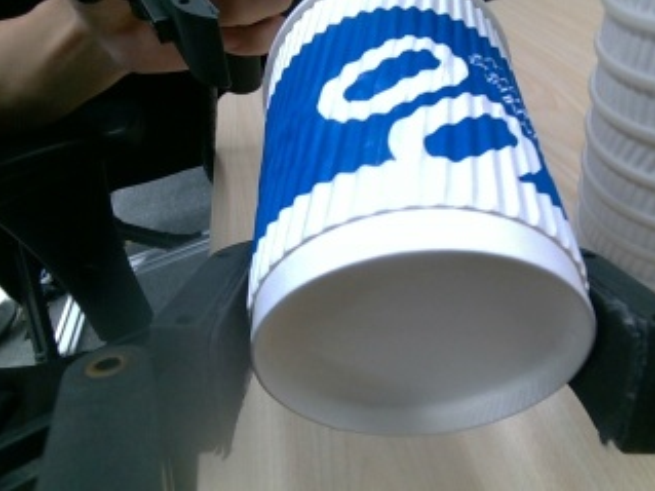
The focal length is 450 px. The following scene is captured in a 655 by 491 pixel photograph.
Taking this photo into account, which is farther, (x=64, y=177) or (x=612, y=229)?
(x=64, y=177)

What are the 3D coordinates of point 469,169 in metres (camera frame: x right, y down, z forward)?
(0.020, -0.011, 0.061)

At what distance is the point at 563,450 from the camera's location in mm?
152

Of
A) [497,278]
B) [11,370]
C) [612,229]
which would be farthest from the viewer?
[11,370]

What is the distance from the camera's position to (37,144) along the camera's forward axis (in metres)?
0.37

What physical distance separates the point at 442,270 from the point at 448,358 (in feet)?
0.08

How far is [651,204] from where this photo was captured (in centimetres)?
13.2

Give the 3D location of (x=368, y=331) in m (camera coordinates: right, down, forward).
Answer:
(0.006, 0.013, 0.069)

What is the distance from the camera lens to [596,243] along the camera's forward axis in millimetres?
164

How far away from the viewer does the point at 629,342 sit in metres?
0.06

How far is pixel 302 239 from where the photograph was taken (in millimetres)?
61

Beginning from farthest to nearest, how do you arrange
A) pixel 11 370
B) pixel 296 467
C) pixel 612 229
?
pixel 11 370 > pixel 296 467 > pixel 612 229

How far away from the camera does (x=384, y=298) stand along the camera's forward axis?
6.3 centimetres

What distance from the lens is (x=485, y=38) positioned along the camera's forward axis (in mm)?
84

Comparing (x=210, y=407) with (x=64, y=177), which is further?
(x=64, y=177)

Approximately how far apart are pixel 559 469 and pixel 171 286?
117.3 cm

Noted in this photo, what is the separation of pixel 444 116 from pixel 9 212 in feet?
1.46

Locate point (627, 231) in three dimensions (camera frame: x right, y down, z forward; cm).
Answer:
(10.3, -0.5, 14.5)

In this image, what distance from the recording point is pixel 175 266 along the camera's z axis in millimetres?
1268

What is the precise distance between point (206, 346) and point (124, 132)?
0.36m

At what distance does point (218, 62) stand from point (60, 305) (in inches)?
54.42

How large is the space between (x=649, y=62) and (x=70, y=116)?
0.41 meters
